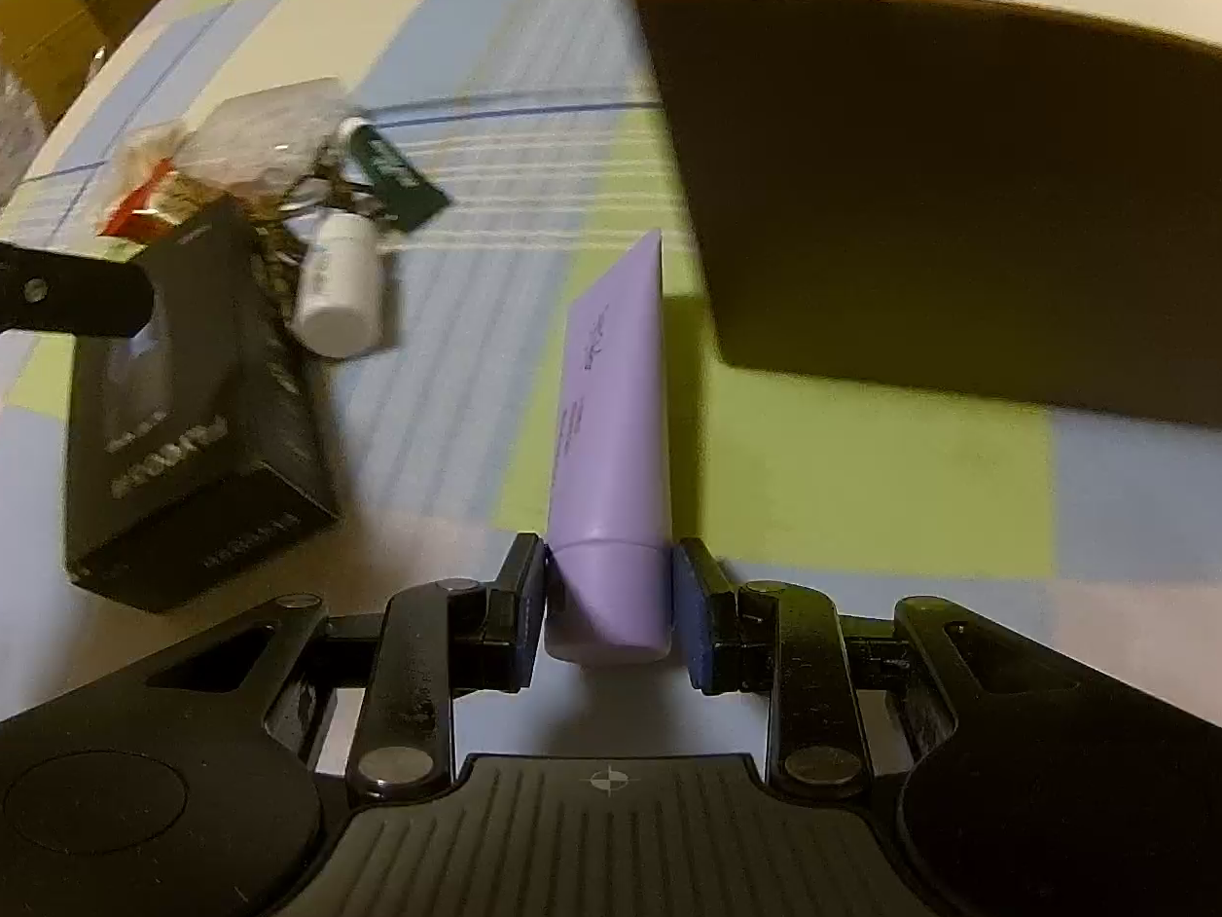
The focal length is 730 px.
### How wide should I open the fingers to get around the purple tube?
2.3 cm

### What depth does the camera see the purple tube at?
14.6 cm

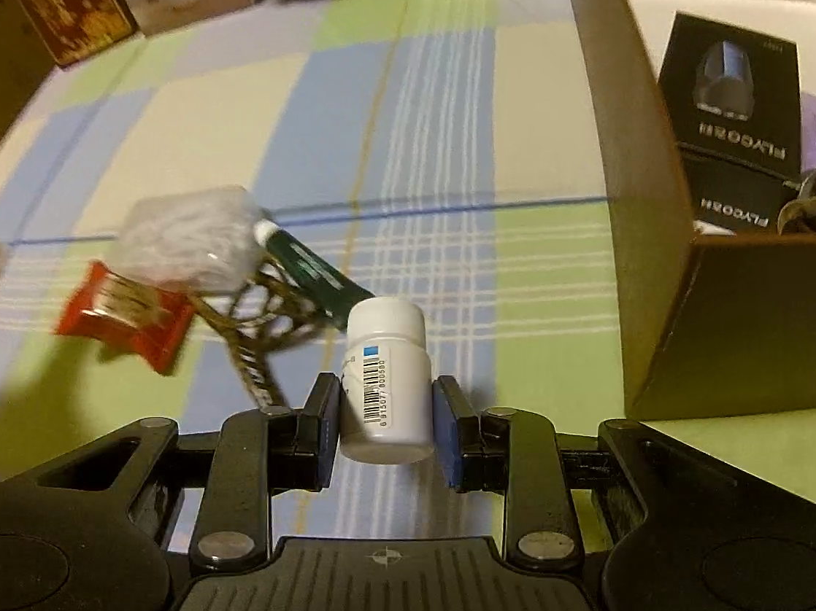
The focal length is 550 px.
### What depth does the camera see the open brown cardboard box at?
11.5 cm

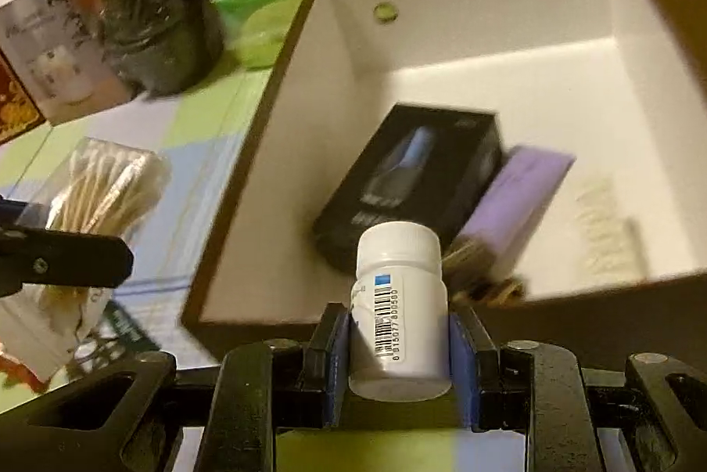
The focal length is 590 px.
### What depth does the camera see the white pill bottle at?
13.4 cm

